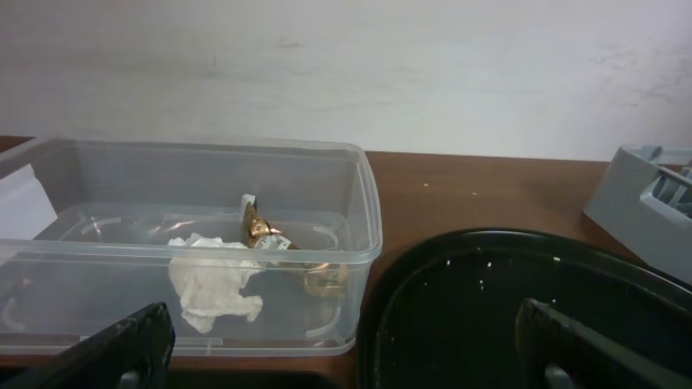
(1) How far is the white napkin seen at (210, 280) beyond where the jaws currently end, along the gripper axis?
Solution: Around 4.4 in to go.
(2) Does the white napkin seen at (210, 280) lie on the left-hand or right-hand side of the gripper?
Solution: I'm going with left.
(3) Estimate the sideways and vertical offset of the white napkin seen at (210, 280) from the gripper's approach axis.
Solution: It's 3.5 in to the left and 3.1 in down.
